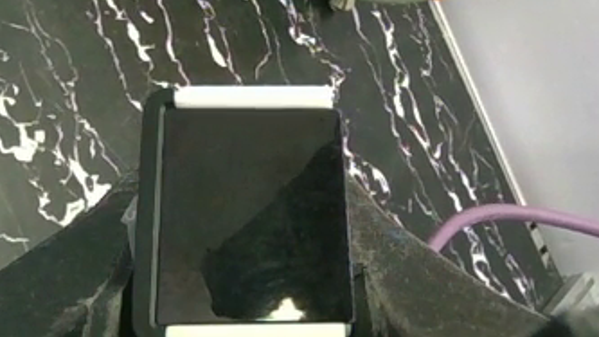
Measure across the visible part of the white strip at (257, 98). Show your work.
True size ≈ 1.9 cm
Edges: (175, 98), (333, 98)
Size in the image = 333 − 175 = 158 px
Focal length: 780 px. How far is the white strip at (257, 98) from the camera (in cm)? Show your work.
Depth = focal length × true size / size in the image = 780 × 1.9 / 158 = 9.4 cm
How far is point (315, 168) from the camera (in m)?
0.089
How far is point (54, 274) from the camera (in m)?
0.086
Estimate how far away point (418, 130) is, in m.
0.740
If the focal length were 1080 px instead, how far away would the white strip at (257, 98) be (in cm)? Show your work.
Depth = focal length × true size / size in the image = 1080 × 1.9 / 158 = 13.0 cm
